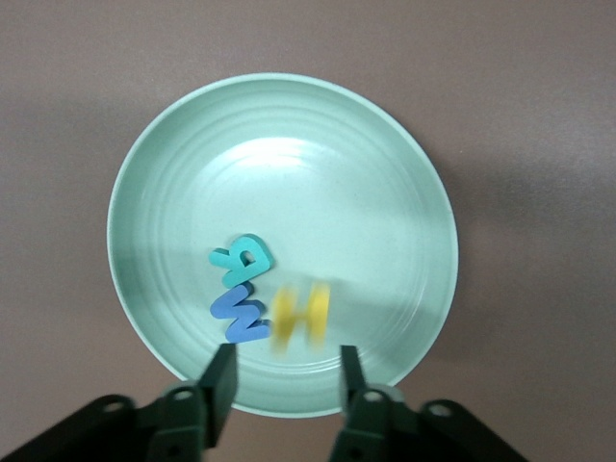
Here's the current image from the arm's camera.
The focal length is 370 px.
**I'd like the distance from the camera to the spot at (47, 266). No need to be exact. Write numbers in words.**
twenty-six centimetres

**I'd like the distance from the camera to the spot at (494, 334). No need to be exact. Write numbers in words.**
twenty-three centimetres

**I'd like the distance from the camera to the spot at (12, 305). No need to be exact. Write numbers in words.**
twenty-seven centimetres

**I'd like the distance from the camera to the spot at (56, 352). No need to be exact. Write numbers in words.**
twenty-eight centimetres

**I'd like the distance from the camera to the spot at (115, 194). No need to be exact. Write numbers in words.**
twenty-one centimetres

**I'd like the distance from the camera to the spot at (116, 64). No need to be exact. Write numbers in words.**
twenty-two centimetres

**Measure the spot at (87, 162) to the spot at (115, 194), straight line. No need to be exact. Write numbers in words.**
five centimetres

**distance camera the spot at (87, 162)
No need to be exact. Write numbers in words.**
twenty-four centimetres

